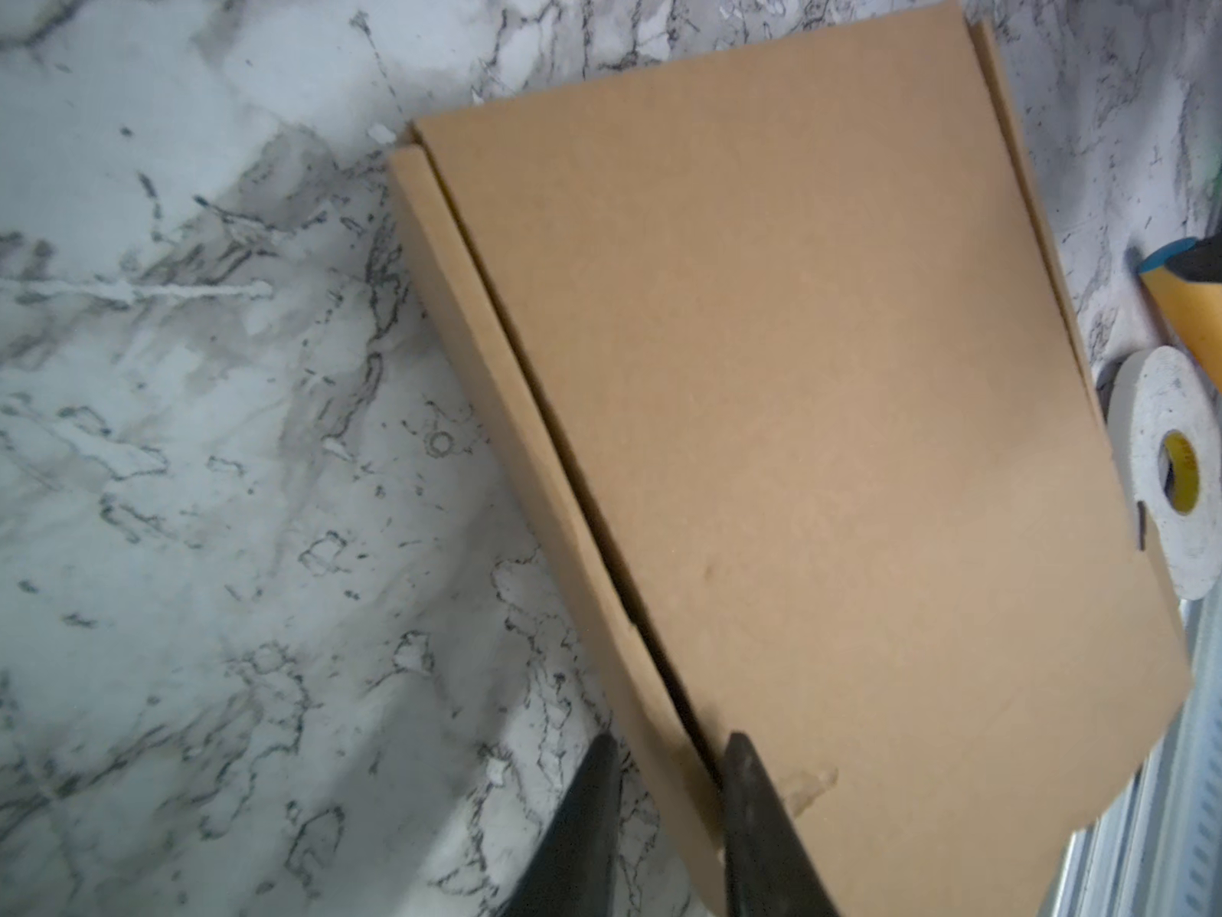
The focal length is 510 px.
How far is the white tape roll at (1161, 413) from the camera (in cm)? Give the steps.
Actual size ≈ 12.3 cm
Edges: (1144, 350), (1204, 593)
Size in the image = √((1204 - 1144)² + (593 - 350)²) = 250 px
Depth = focal length · actual size / size in the image = 510 · 12.3 / 250 = 25.1 cm
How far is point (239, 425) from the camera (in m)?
0.108
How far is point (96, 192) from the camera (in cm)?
10.1
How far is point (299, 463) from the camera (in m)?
0.112
